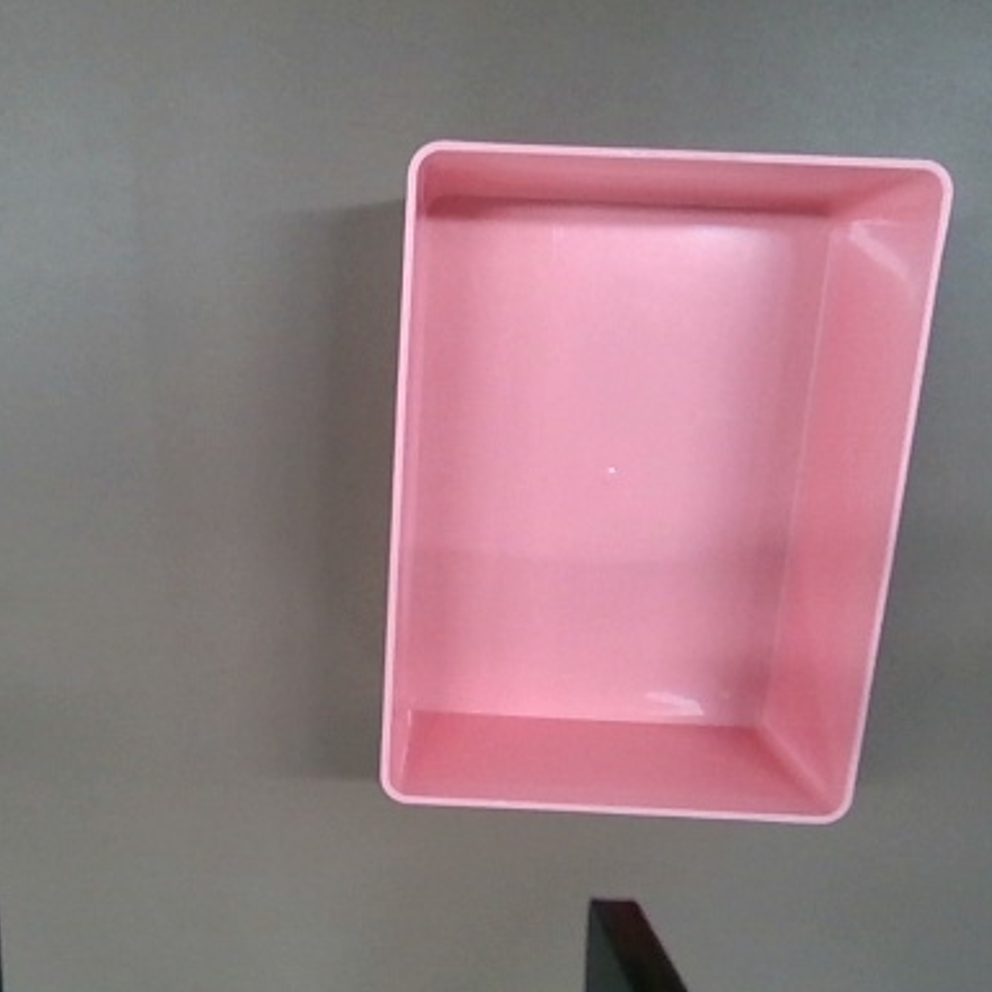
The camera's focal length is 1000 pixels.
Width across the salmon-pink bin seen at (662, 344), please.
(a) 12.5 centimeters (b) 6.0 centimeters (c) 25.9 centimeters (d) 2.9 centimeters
c
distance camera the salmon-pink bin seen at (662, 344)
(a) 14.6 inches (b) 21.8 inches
b
